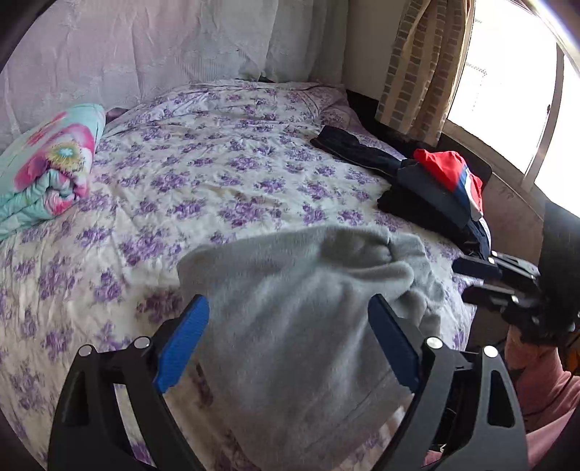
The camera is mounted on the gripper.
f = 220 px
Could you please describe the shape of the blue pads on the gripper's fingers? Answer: The blue pads are elongated with rounded ends.
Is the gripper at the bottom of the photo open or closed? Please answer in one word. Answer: Open
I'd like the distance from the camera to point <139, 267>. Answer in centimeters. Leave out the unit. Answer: 22.8
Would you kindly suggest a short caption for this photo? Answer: Grey garment on a floral bed
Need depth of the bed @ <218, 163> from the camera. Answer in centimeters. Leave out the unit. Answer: 43.1
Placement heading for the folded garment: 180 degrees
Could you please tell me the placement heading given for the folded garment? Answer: 180 degrees
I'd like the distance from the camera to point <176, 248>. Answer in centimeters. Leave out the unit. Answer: 26.4
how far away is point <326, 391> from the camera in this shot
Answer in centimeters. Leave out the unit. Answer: 12.8
